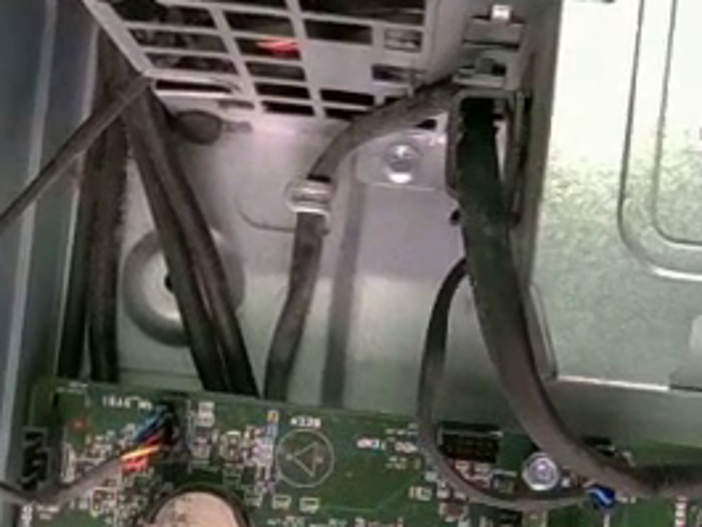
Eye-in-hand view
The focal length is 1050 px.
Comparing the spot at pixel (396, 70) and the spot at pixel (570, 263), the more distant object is the spot at pixel (396, 70).
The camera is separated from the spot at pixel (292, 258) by 243 mm.
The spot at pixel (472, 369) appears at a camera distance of 235 mm.
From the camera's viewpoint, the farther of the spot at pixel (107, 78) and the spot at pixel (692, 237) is the spot at pixel (107, 78).
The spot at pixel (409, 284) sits 239 mm from the camera.
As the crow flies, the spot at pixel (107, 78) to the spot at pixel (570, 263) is 126 mm.
